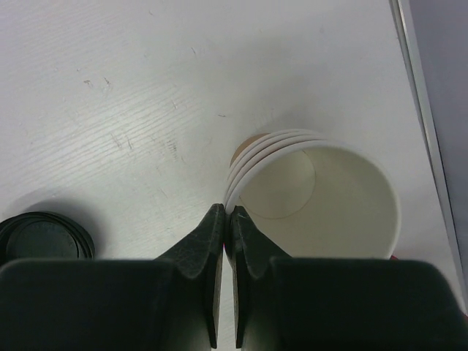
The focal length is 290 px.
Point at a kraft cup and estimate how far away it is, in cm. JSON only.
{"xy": [319, 197], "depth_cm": 20.5}
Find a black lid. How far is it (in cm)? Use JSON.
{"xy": [31, 234], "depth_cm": 25.8}
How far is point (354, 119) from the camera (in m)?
0.28
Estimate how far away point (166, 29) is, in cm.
24.2
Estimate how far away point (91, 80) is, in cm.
24.5
